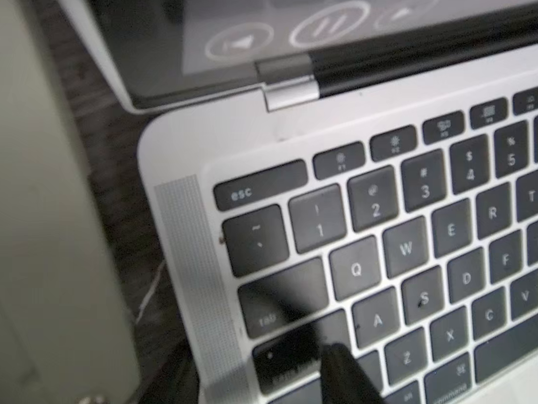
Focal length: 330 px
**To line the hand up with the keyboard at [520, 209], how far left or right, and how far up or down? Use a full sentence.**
Along its own axes, the gripper should go toward the keyboard at [520, 209] by 0.097 m right and 0.025 m up.

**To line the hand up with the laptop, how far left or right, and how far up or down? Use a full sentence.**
Along its own axes, the gripper should go toward the laptop by 0.054 m right and 0.049 m up.

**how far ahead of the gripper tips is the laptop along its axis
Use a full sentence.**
The along-axis distance from the fingertips to the laptop works out to 0.033 m.

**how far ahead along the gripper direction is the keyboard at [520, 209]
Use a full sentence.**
The keyboard at [520, 209] lies ahead of the gripper tips, along the gripper axis, by 0.040 m.

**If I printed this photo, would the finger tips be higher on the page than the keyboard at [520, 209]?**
No.

